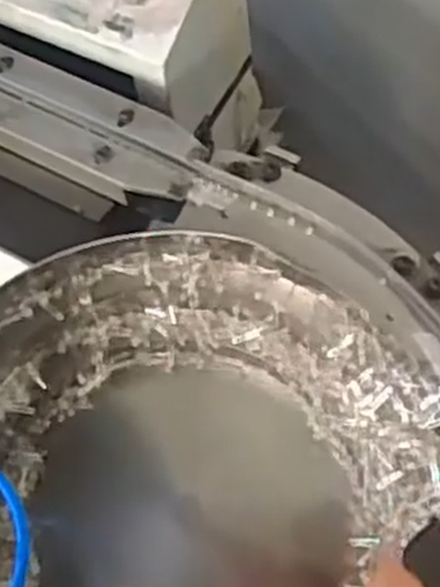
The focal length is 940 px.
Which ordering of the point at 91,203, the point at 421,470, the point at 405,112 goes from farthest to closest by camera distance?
the point at 405,112
the point at 91,203
the point at 421,470

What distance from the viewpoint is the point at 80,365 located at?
61.7cm

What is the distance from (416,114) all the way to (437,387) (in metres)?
0.555

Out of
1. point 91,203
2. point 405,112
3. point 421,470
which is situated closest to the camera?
point 421,470

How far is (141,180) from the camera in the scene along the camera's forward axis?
594 millimetres

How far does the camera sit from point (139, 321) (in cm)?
61.1

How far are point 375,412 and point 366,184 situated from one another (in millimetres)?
657

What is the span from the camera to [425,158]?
42.79 inches

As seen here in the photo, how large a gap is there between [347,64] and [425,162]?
0.157 metres

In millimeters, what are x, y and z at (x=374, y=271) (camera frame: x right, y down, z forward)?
(94, -14, 580)

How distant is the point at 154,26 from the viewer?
618 mm

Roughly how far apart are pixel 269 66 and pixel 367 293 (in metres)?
0.679

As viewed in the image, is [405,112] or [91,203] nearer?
[91,203]

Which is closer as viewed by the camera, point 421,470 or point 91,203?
point 421,470

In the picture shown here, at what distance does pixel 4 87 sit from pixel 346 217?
0.813 feet

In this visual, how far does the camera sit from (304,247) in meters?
0.590

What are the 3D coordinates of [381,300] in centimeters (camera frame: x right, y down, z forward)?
(9.8, 0.3, 57.7)

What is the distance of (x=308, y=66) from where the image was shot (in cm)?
116.1

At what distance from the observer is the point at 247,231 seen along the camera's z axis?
59.3cm

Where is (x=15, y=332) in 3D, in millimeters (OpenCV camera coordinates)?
(-127, 24, 586)

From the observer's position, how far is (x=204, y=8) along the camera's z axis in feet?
2.059

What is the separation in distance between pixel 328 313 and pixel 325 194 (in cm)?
7.5
